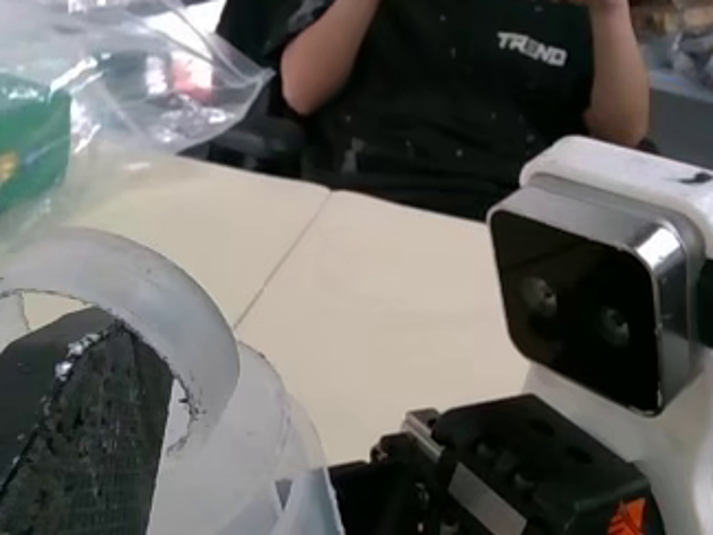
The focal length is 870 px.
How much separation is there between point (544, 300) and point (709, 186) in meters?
0.040

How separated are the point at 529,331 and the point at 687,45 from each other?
1422mm

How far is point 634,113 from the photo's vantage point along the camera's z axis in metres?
1.168

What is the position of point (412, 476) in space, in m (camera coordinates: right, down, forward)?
(0.012, 0.045, 0.187)

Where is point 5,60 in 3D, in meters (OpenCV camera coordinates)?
(-0.221, -0.131, 0.555)

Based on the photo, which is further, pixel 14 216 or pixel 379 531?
pixel 14 216

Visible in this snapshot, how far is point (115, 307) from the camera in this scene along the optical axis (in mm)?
92

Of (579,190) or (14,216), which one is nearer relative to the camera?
(579,190)

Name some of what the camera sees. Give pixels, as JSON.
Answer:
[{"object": "seated person", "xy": [469, 12]}]

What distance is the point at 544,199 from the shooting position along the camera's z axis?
175 millimetres

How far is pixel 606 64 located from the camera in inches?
44.20

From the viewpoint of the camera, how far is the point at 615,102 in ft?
3.776

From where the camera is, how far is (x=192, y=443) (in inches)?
4.69

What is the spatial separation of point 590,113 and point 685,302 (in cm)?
108.1

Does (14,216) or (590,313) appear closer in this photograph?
(590,313)

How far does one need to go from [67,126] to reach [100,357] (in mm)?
525

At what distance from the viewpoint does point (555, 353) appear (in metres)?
0.184

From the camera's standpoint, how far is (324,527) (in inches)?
5.39
